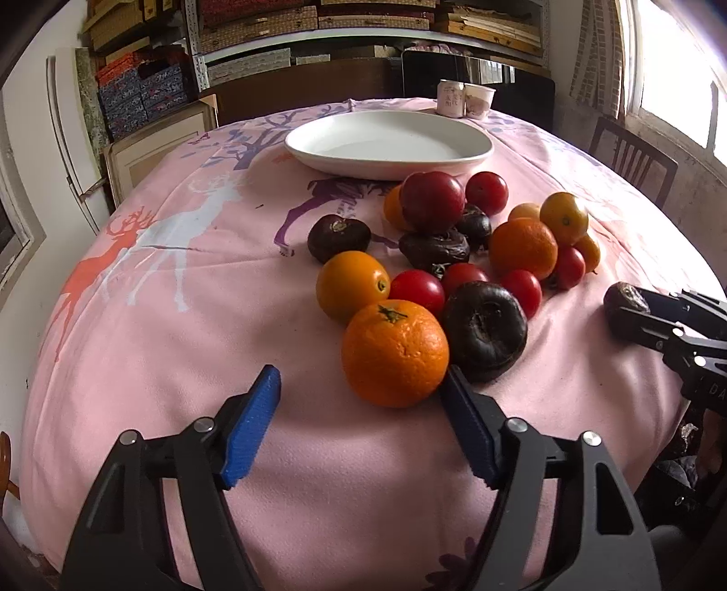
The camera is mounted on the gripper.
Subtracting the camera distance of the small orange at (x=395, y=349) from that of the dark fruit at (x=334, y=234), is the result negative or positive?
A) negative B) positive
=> B
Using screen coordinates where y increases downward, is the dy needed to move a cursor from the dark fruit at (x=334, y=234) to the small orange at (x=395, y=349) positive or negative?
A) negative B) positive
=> B
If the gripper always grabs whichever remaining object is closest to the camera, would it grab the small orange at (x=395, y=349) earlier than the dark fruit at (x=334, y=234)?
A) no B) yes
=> B
